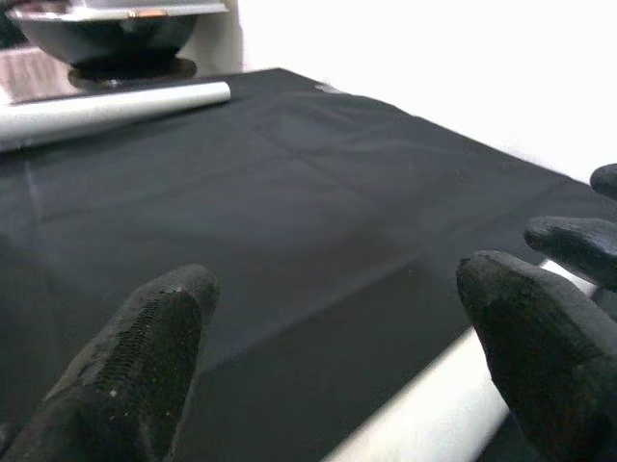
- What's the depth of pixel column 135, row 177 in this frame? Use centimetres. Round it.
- About 44 centimetres from the camera.
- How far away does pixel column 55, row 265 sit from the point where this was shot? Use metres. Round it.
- 0.31 metres, roughly.
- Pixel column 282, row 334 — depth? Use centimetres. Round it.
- 26 centimetres or so.
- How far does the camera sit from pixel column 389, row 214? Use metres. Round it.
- Close to 0.39 metres.
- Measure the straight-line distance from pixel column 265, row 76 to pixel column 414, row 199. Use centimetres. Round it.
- Best guess: 58 centimetres.
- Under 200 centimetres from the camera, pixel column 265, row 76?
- Yes.
